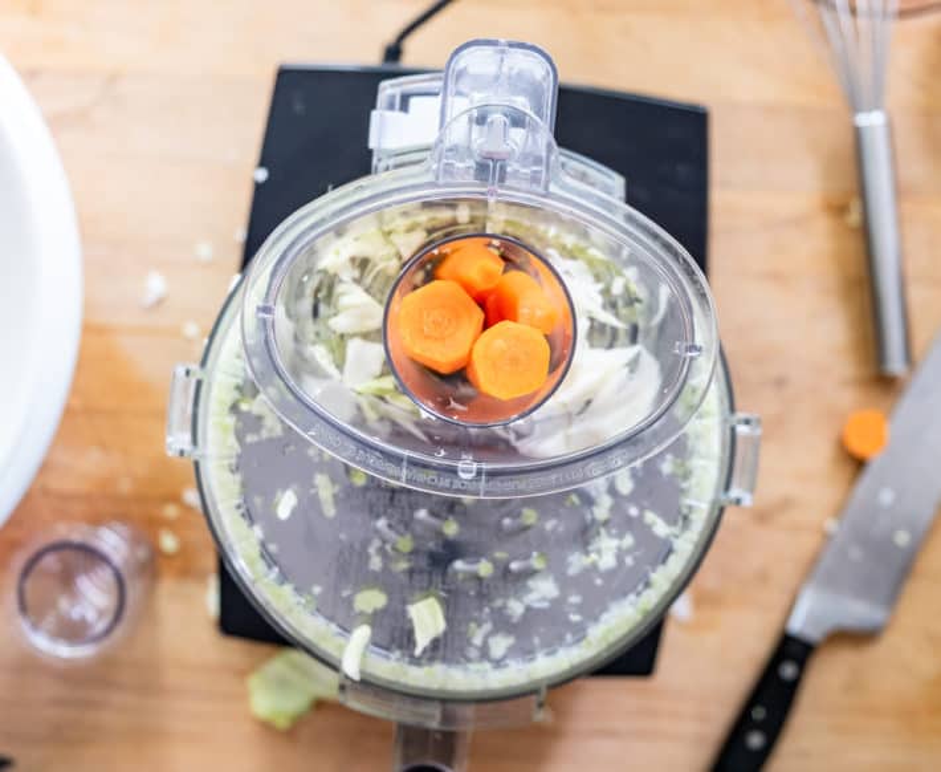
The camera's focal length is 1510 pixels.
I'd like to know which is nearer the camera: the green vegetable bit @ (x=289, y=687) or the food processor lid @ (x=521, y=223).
food processor lid
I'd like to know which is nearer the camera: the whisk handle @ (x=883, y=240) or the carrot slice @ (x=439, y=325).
carrot slice
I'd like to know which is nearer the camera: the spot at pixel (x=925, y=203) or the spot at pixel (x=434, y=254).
spot at pixel (x=434, y=254)
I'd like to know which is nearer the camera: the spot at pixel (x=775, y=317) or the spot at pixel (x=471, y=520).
spot at pixel (x=471, y=520)
